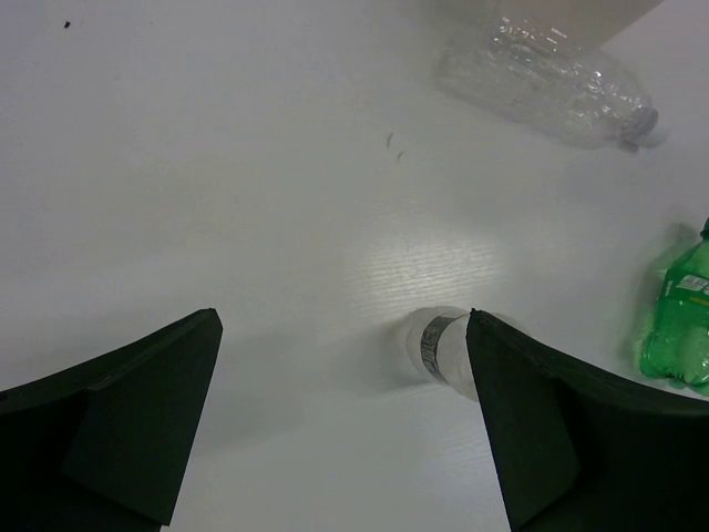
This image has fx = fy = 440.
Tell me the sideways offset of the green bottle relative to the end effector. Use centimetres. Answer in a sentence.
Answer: The side offset from the fingertips to the green bottle works out to 28.0 centimetres right.
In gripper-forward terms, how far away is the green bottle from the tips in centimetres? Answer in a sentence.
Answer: Ignoring sideways offset, the green bottle is ahead of the fingertips along the gripper's pointing direction by 9.9 centimetres.
